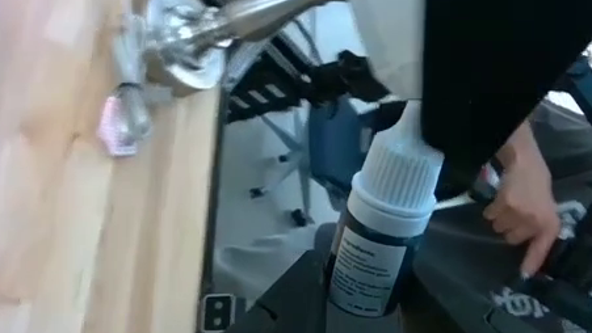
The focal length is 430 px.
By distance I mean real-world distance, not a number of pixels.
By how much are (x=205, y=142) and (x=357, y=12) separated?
309 millimetres

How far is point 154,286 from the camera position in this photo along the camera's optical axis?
1.499 ft

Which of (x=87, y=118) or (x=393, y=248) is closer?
(x=393, y=248)

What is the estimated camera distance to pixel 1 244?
34.4 centimetres

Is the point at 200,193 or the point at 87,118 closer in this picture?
the point at 87,118

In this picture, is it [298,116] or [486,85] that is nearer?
[486,85]

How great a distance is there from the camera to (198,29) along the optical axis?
1.686 feet

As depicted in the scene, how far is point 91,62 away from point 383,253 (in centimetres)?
44.2

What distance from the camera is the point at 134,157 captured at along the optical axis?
0.47 metres

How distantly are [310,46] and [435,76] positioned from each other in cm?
83.4

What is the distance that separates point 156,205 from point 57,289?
137 millimetres

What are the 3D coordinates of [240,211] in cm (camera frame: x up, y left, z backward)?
(-21.4, 25.4, -199.8)

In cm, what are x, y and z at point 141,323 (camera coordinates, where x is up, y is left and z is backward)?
(-16.0, 15.7, -43.3)

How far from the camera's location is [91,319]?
391mm

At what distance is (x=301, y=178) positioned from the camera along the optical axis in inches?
92.64

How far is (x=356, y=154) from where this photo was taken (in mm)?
2190

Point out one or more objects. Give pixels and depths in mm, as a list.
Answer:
- metal fitting (188, 33): 514 mm
- white cap (403, 176): 80 mm

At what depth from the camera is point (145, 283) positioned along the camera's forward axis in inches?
17.63
